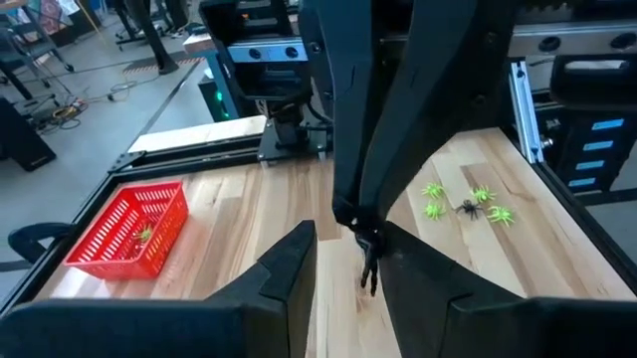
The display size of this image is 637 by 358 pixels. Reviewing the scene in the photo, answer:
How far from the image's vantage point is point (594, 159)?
579 mm

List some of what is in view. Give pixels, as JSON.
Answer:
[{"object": "tiny black trinket", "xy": [370, 268]}]

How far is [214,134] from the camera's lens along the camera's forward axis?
718 millimetres

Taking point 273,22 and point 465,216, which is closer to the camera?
point 273,22

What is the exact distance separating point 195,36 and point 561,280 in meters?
1.646

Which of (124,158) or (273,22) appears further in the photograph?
(124,158)

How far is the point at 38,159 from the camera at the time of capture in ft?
8.778

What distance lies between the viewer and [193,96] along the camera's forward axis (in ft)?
10.608

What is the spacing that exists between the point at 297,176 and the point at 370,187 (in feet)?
1.538

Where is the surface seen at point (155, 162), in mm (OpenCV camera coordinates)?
(-339, -39, 661)

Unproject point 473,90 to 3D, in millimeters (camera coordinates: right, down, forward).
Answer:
(53, -31, 111)

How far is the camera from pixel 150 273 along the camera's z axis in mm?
431

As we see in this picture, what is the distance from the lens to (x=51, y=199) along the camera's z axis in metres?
2.269

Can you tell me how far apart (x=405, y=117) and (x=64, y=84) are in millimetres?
5440

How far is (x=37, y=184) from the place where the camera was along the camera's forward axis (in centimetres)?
246.8

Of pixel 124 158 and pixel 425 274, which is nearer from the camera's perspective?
pixel 425 274

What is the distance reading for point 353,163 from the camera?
90mm

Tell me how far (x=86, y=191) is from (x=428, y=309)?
276.4 cm
